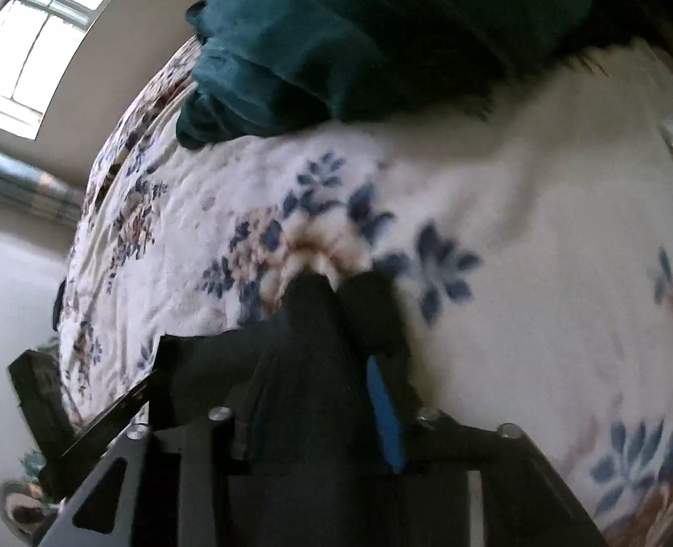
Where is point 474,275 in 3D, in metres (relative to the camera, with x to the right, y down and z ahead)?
(0.090, 0.001, 0.168)

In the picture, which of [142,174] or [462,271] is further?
[142,174]

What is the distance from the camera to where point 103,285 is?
0.453m

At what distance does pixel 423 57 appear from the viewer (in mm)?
152

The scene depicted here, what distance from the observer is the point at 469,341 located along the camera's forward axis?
161 mm

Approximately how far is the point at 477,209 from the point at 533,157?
0.069 m

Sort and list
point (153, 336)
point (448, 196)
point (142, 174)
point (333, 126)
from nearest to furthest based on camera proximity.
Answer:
point (448, 196) < point (333, 126) < point (153, 336) < point (142, 174)

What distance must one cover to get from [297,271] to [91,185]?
1.302 meters

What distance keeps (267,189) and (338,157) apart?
0.083 m

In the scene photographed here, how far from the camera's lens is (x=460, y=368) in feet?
0.523

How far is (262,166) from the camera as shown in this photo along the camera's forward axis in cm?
28.9

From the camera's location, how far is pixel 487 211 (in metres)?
0.171

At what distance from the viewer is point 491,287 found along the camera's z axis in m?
0.162

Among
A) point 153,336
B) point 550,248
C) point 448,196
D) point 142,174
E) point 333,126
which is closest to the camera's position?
point 550,248

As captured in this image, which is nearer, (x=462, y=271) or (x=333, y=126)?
(x=462, y=271)

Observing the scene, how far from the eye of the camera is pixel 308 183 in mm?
249

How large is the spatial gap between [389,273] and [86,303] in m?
0.718

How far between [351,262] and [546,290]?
5.58 inches

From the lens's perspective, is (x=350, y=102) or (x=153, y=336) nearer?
(x=350, y=102)

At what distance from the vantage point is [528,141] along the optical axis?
16.4 cm

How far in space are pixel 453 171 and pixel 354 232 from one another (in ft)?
0.297

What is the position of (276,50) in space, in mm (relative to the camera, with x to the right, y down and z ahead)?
(-51, -205, 192)

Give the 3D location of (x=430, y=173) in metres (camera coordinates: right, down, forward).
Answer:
(0.071, -0.076, 0.196)
